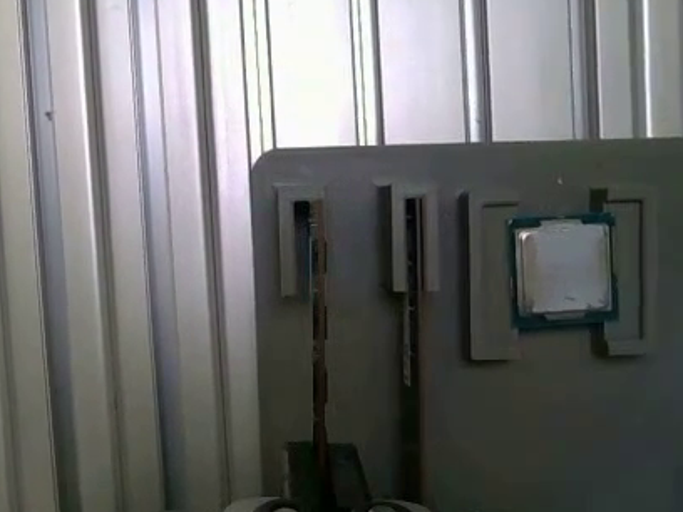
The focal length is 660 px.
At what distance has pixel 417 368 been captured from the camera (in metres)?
0.236

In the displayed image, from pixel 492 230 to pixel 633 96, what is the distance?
7.5cm

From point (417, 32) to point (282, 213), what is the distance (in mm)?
83

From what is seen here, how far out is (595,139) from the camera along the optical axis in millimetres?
241

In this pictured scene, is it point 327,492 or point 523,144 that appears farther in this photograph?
point 523,144

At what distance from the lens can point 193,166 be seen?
0.234m

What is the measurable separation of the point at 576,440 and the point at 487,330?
0.055 metres

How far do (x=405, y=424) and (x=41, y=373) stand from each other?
133mm

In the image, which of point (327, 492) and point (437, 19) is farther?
point (437, 19)

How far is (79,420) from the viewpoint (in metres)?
0.233

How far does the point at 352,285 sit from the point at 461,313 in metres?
0.039

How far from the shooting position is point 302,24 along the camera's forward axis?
0.236 meters

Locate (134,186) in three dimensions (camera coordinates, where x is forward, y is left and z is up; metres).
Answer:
(0.232, 0.075, 0.025)

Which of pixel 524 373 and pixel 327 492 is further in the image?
pixel 524 373

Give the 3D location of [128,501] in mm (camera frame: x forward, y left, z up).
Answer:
(237, 79, -91)

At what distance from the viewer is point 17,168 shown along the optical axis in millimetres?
228

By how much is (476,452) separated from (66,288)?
15.9 cm

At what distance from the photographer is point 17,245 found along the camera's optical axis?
0.750ft

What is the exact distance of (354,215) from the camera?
232mm

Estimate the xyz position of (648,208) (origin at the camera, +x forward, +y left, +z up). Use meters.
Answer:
(0.232, -0.102, 0.016)

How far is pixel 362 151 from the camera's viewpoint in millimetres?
233
